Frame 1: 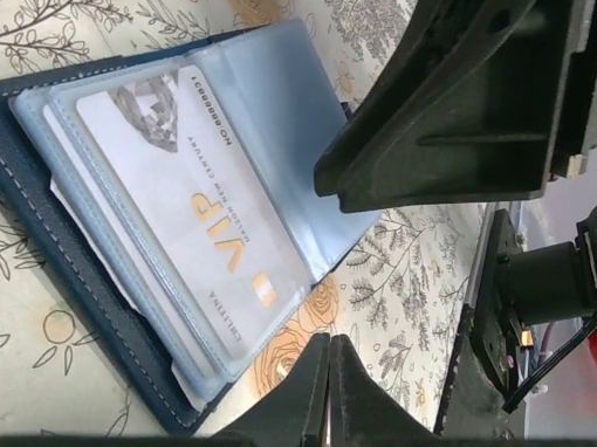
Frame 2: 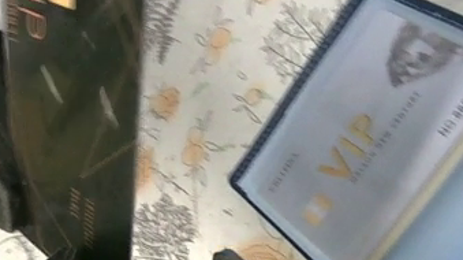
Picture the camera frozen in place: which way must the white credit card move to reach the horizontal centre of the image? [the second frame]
left
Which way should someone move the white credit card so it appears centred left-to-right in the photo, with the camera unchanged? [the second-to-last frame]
right
